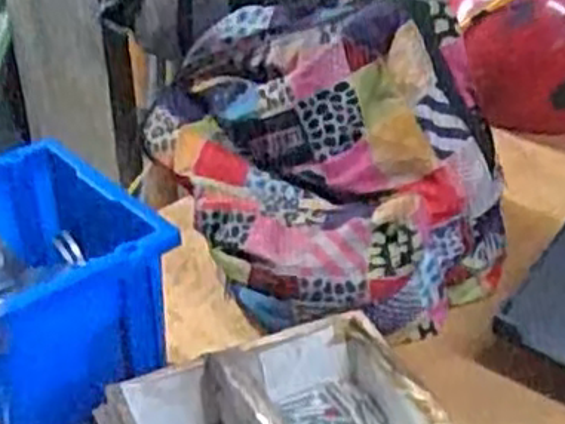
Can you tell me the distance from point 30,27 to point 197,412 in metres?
1.72

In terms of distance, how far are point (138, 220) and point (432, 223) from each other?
0.24m

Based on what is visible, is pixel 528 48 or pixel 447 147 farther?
pixel 528 48

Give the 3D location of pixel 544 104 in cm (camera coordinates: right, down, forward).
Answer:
(32.6, -13.4, 117.5)

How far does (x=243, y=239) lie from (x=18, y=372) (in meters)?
0.23

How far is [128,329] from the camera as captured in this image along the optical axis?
29.07 inches

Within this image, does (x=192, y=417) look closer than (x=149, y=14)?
Yes

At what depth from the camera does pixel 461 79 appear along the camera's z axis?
32.22 inches

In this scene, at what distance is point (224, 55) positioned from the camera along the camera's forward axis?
929 mm

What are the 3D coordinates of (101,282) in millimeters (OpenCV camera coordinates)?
(-134, 52, 701)

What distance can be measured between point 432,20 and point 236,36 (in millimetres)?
214

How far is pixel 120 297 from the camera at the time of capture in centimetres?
72.2

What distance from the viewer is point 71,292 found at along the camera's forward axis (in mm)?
691

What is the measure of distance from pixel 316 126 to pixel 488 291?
0.804ft

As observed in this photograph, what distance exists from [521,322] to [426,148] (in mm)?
168

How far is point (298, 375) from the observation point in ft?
2.56

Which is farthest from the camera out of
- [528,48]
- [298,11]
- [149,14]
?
[149,14]

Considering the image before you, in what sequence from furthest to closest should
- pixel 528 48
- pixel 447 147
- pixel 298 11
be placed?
pixel 528 48 → pixel 298 11 → pixel 447 147

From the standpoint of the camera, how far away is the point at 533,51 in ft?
3.73

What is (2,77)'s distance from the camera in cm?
239.0

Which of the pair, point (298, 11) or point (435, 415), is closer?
point (435, 415)

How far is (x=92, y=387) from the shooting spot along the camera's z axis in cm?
73.9

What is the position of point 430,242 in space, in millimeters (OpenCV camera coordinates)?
(125, 26, 799)
